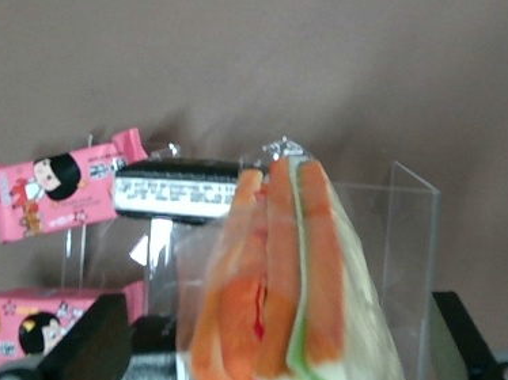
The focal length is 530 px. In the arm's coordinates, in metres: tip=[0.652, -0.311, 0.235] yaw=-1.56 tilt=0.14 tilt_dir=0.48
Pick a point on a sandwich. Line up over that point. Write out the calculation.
Sandwich: pixel (285, 295)
Going straight down, the gripper lands at: (285, 294)
Gap right in the image: about 0.000 m
Gap up in the image: about -0.001 m
Image right, in the arm's axes = (cos(yaw), sin(yaw)) = (cos(-1.56), sin(-1.56)) = (0.011, -1.000)
Image up, in the arm's axes = (-sin(yaw), cos(yaw)) = (1.000, 0.011)
Move = gap right * image right + gap up * image up = 0.000 * (0.011, -1.000) + (-0.001) * (1.000, 0.011) = (-0.001, 0.000) m
Target = tip + move = (0.652, -0.311) + (-0.001, 0.000) = (0.651, -0.311) m
Length of the move = sqrt((-0.001)^2 + 0.000^2) = 0.001 m
Lined up to begin with (within 0.02 m)? 0.001 < 0.02, so yes
